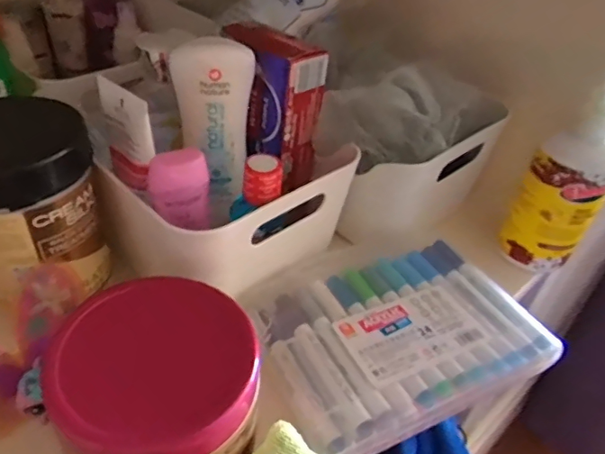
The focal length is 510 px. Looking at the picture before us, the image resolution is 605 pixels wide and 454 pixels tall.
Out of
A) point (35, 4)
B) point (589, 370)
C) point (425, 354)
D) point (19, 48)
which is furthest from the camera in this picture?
point (589, 370)

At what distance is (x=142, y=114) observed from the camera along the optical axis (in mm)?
315

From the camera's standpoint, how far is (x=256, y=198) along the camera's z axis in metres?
0.331

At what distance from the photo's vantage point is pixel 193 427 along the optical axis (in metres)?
0.248

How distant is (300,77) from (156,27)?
0.880 ft

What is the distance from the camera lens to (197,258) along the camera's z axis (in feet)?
1.028

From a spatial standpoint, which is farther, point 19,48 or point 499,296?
point 19,48

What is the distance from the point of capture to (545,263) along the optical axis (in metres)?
0.429

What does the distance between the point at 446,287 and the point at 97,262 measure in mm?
252

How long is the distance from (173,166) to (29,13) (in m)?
0.418

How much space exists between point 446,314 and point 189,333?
0.595 ft

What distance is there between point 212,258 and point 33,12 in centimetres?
45.2

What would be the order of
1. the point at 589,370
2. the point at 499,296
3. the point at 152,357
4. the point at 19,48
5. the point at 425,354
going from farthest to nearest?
the point at 589,370 → the point at 19,48 → the point at 499,296 → the point at 425,354 → the point at 152,357

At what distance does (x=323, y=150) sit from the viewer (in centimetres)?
41.9

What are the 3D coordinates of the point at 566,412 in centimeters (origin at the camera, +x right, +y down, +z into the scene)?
(57.4, 40.3, 113.5)

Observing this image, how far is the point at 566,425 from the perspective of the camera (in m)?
1.146

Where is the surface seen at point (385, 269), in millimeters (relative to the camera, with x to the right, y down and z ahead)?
(64, 33, 398)

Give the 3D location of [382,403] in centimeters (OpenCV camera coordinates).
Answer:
(4.7, 10.5, 30.6)

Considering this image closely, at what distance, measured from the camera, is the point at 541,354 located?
0.350 metres

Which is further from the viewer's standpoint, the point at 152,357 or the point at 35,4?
the point at 35,4

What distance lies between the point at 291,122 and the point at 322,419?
207 millimetres

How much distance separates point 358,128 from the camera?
39.5cm

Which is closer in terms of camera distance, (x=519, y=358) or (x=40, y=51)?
(x=519, y=358)
